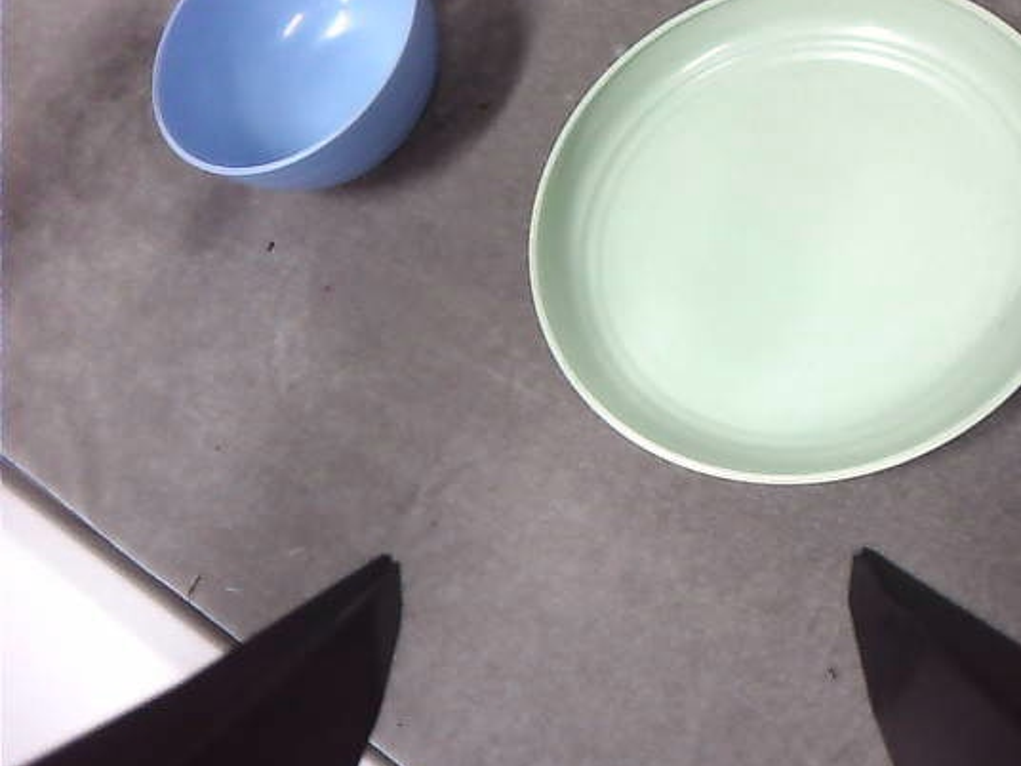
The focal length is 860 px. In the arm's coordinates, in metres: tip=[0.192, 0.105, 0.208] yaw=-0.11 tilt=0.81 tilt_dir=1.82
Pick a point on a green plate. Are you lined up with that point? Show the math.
Green plate: at (818, 220)
Going straight down, the gripper lands at: (815, 659)
Error right in the image ≈ 0.013 m
Error up in the image ≈ 0.160 m
Image right, in the arm's axes = (cos(yaw), sin(yaw)) = (cos(-0.11), sin(-0.11)) = (0.994, -0.110)
Image up, in the arm's axes = (-sin(yaw), cos(yaw)) = (0.110, 0.994)
Move = error right × image right + error up × image up = 0.013 × (0.994, -0.110) + 0.160 × (0.110, 0.994) = (0.031, 0.158) m
Goal = tip + move = (0.192, 0.105) + (0.031, 0.158) = (0.223, 0.263) m
Distance to move = √(0.031² + 0.158²) = 0.161 m
Lined up (within 0.02 m)? 0.161 ≥ 0.02, so no
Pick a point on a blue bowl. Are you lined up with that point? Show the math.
Blue bowl: at (292, 48)
Going straight down, the gripper lands at: (815, 659)
Error right in the image ≈ -0.232 m
Error up in the image ≈ 0.288 m
Image right, in the arm's axes = (cos(yaw), sin(yaw)) = (cos(-0.11), sin(-0.11)) = (0.994, -0.110)
Image up, in the arm's axes = (-sin(yaw), cos(yaw)) = (0.110, 0.994)
Move = error right × image right + error up × image up = -0.232 × (0.994, -0.110) + 0.288 × (0.110, 0.994) = (-0.199, 0.312) m
Goal = tip + move = (0.192, 0.105) + (-0.199, 0.312) = (-0.007, 0.417) m
Distance to move = √((-0.199)² + 0.312²) = 0.370 m
Lined up (within 0.02 m)? 0.370 ≥ 0.02, so no
